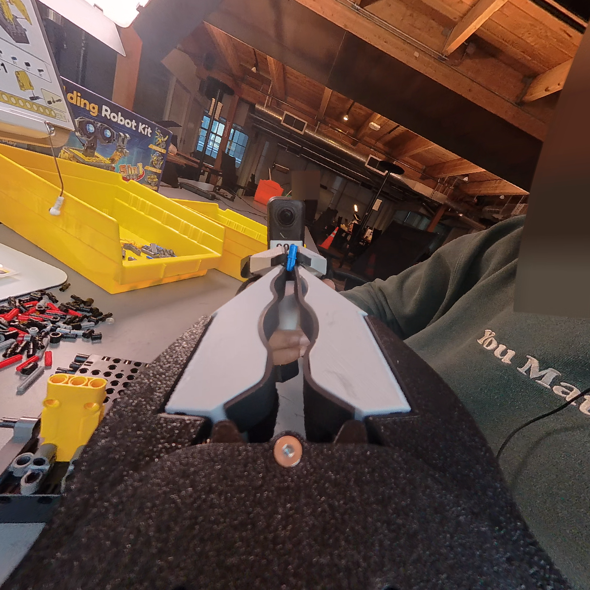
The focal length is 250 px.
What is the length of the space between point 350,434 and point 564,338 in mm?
235

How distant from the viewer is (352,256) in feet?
16.308

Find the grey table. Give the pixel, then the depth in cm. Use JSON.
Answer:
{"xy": [153, 312], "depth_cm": 32.5}

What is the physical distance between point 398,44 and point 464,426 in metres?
4.465

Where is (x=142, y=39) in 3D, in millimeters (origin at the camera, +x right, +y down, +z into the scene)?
(-345, -580, 562)

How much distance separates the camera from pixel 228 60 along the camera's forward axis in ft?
16.390

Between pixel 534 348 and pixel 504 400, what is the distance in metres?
0.050

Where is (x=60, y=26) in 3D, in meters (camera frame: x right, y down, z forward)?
(-0.476, -0.544, 0.502)

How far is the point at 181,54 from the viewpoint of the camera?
490.4cm

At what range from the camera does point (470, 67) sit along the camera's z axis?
3.141 m

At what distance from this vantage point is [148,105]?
444.6cm

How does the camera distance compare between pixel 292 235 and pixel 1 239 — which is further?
pixel 1 239

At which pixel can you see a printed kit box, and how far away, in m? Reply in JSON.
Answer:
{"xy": [121, 140], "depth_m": 0.500}

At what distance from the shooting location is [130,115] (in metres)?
0.493

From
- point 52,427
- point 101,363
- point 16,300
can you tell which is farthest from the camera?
point 16,300

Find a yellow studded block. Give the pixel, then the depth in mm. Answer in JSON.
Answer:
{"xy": [72, 411], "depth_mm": 126}

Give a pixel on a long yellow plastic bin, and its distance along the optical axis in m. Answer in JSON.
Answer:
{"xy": [96, 230], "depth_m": 0.293}

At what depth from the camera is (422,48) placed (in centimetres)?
301.4

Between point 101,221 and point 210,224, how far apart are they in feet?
0.673

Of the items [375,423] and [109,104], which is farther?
[109,104]

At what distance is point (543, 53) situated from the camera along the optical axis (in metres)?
2.805
